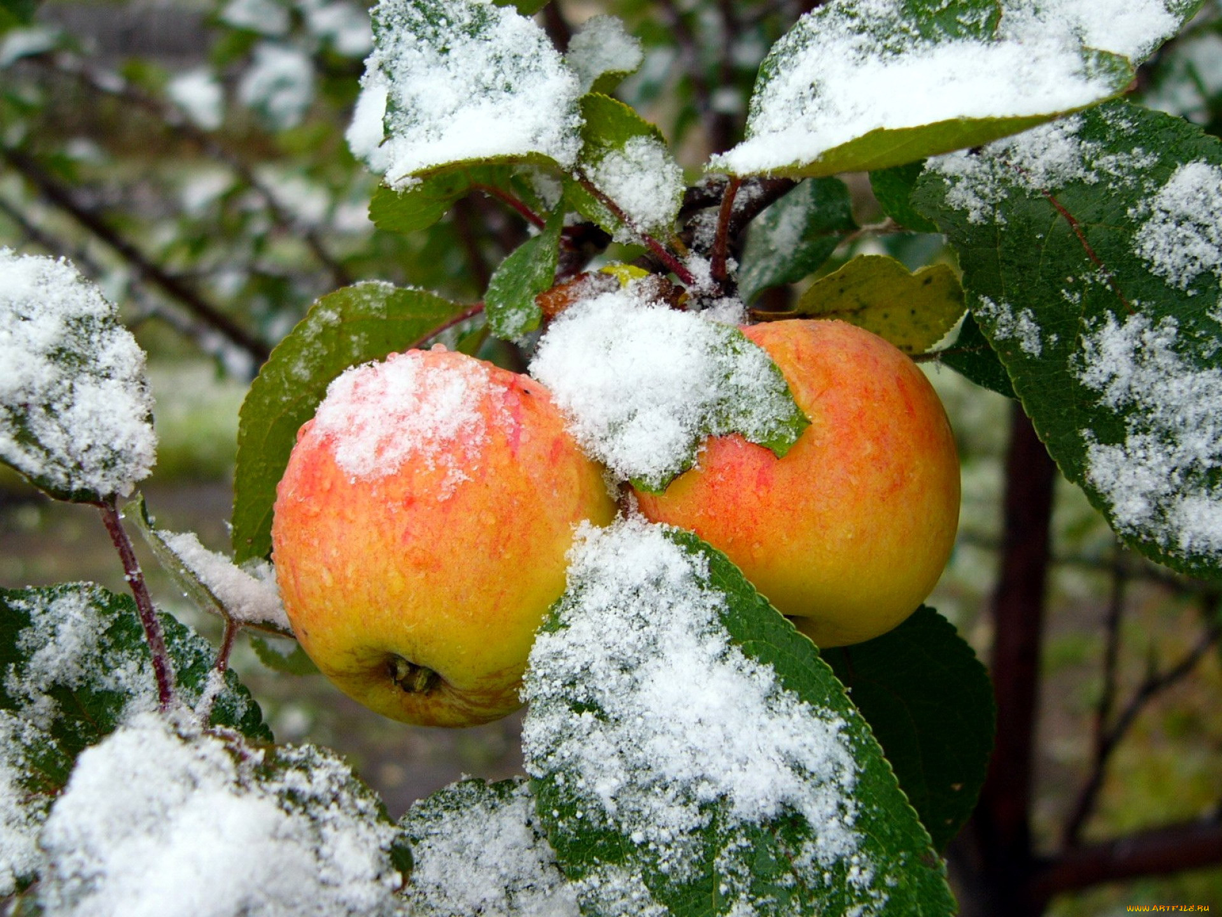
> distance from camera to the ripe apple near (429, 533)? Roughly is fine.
26 centimetres.
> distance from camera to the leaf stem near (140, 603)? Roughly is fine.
26 centimetres.
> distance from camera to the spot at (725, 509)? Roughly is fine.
26 centimetres.
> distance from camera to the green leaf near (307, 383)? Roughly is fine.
30 centimetres.
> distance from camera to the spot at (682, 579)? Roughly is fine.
26 centimetres.
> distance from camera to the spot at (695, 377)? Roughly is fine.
27 centimetres.
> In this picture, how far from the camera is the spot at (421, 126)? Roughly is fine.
27 centimetres.
